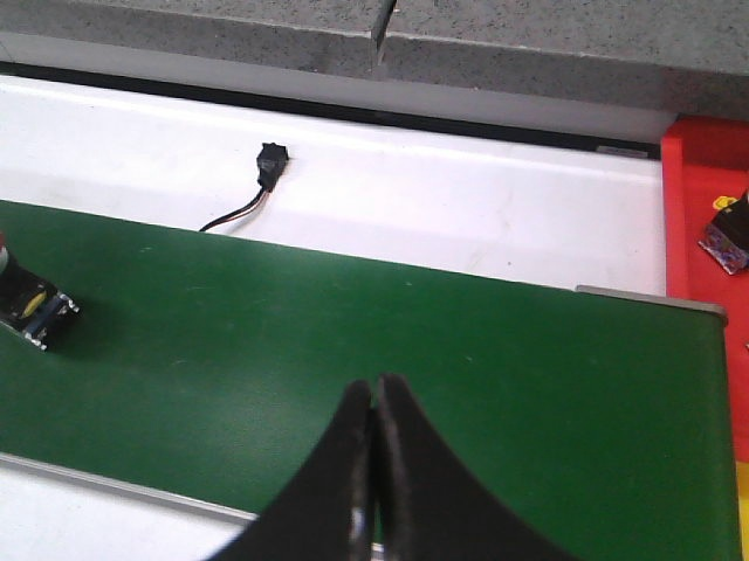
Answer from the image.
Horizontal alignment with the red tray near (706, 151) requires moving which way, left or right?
Right.

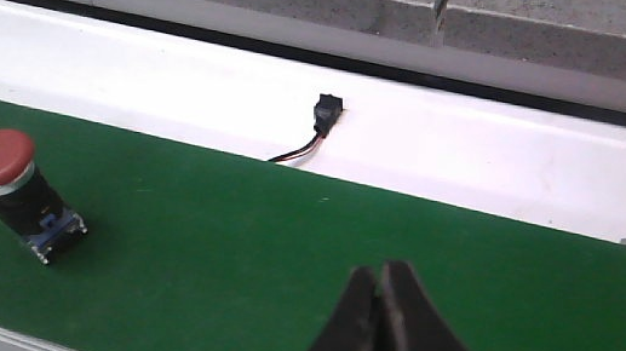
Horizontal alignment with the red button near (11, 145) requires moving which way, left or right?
Left.

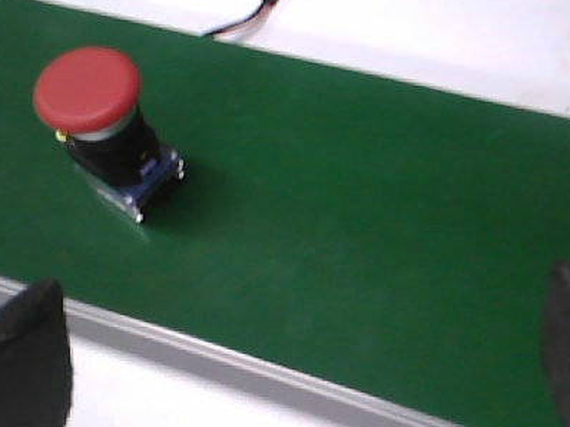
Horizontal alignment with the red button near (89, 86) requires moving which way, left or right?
Left.

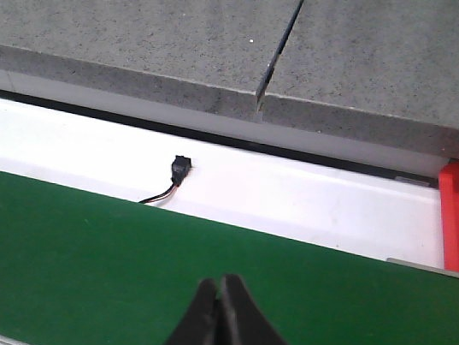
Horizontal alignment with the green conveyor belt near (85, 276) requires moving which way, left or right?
Left.

